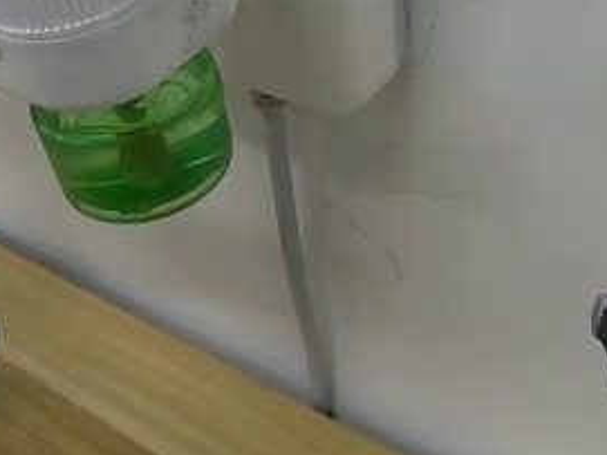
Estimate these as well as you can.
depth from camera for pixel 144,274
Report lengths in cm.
41.1 centimetres

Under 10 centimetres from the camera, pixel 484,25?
no

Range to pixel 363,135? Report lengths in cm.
27.1 centimetres

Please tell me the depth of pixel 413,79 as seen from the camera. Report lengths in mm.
247 millimetres

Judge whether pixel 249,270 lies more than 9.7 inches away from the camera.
yes

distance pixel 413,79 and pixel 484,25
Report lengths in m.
0.029 metres

